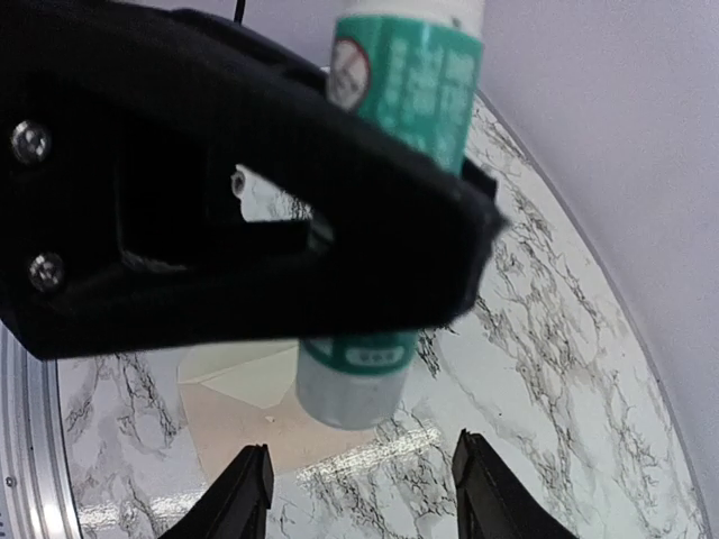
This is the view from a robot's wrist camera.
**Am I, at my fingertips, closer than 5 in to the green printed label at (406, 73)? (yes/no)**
yes

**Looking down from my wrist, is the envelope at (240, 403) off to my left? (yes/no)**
yes

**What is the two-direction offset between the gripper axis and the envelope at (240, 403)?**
10.2 cm to the left and 17.4 cm down

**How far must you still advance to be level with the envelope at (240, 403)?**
roughly 18.6 cm

